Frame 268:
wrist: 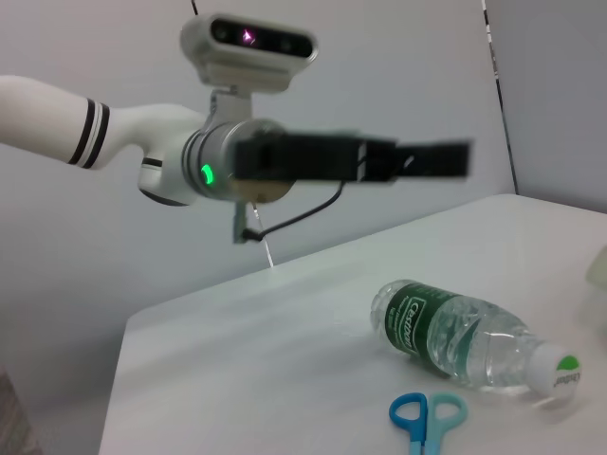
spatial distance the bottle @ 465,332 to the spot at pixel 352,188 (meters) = 0.48
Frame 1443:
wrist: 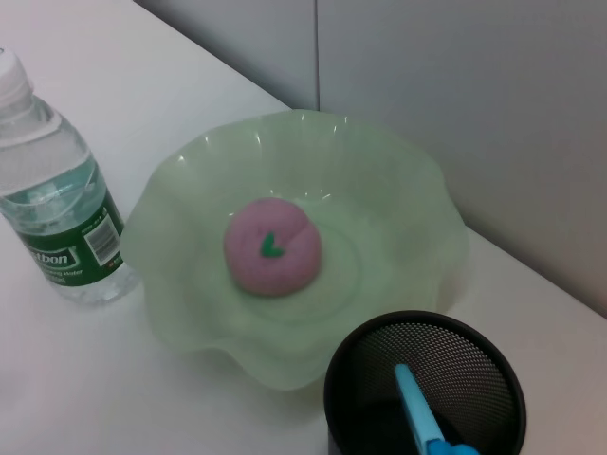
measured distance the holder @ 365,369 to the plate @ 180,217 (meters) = 0.18
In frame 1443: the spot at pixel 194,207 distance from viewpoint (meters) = 0.41
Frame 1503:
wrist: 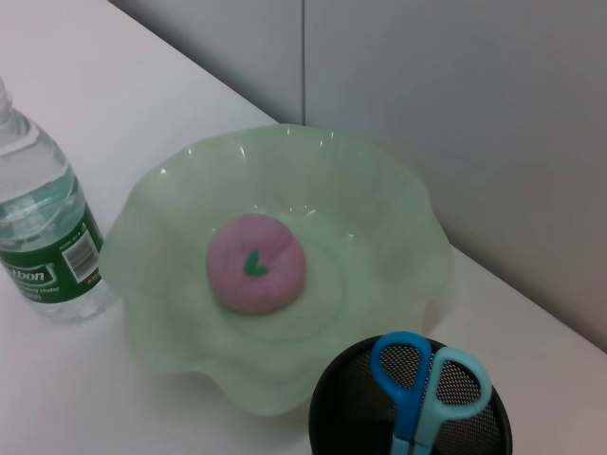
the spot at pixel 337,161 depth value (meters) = 0.42
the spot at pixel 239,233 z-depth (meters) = 0.37
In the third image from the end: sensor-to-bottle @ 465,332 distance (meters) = 0.40
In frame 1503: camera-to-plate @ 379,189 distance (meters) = 0.41
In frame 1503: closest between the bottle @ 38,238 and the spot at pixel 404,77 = bottle @ 38,238
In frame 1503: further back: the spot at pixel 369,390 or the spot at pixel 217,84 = spot at pixel 217,84
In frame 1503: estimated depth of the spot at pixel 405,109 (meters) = 0.40
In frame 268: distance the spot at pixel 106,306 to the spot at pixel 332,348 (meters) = 0.41
